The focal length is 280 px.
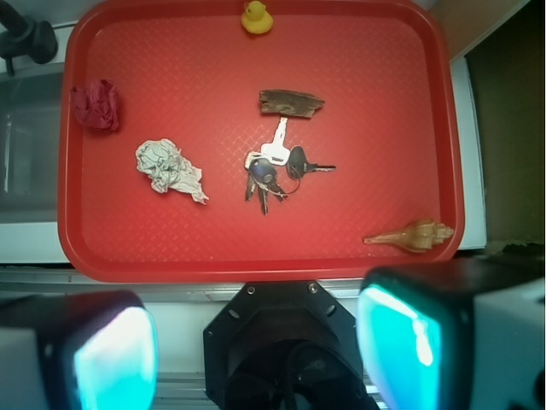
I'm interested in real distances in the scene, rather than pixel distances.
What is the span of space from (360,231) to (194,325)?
0.627ft

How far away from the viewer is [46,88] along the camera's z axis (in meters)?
0.305

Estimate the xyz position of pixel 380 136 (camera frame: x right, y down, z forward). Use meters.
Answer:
(0.127, -0.076, 0.290)

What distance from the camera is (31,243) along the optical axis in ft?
0.927

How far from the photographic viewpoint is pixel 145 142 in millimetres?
257

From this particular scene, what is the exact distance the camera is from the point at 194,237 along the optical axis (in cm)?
27.9

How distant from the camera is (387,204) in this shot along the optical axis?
0.286m

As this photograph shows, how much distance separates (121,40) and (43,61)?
0.321ft

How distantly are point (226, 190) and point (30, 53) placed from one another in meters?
0.265

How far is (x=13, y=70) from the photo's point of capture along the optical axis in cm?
29.3

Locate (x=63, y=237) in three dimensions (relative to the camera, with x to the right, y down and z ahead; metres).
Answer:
(-0.191, 0.028, 0.264)

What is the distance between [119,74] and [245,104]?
5.39 inches

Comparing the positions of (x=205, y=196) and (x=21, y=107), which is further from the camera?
(x=21, y=107)

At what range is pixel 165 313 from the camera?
0.274 meters

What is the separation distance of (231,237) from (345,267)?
0.115 m

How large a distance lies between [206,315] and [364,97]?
27.6cm

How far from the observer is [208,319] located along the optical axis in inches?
10.80

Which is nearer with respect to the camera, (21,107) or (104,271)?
(104,271)

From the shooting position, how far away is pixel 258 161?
0.280 meters

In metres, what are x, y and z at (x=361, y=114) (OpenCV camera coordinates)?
(0.107, -0.099, 0.291)
